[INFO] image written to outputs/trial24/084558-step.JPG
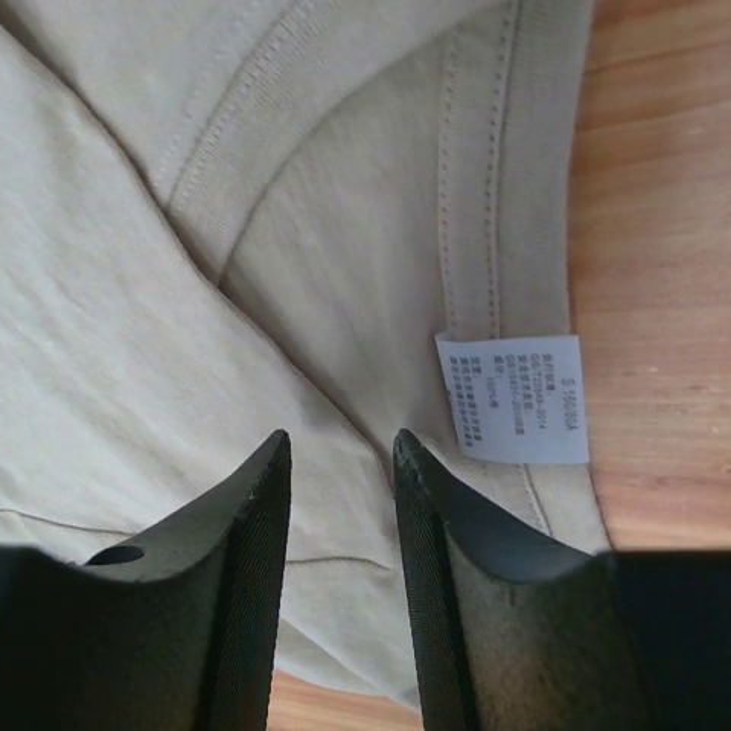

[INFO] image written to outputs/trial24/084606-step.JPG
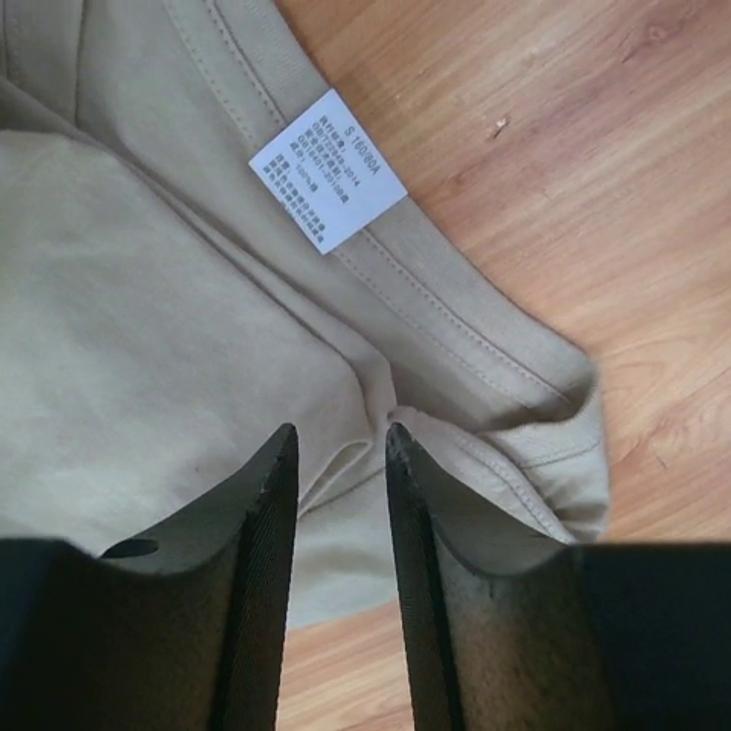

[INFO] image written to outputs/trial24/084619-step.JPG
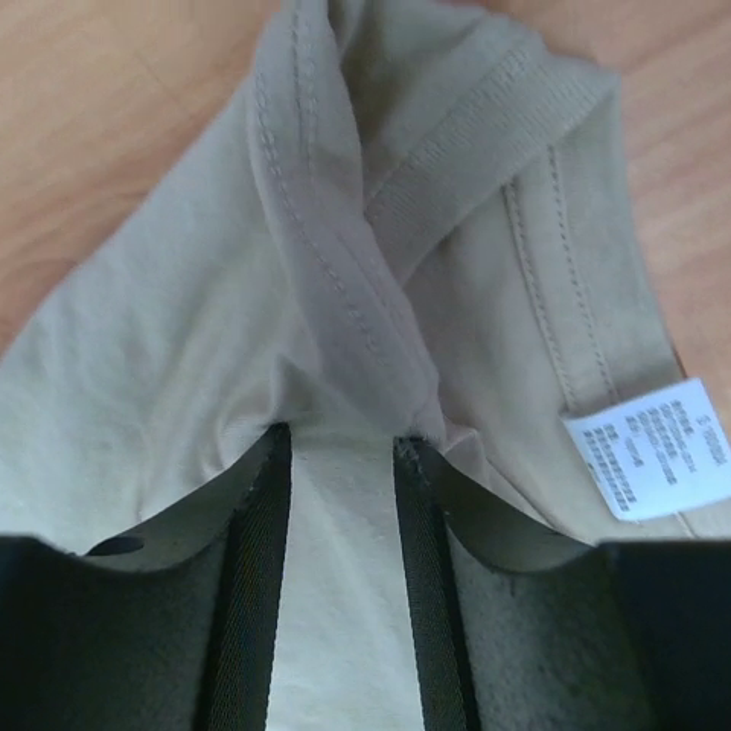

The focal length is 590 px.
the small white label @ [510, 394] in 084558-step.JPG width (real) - 2.9 centimetres
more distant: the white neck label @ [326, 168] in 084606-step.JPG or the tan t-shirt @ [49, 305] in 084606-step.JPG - The tan t-shirt
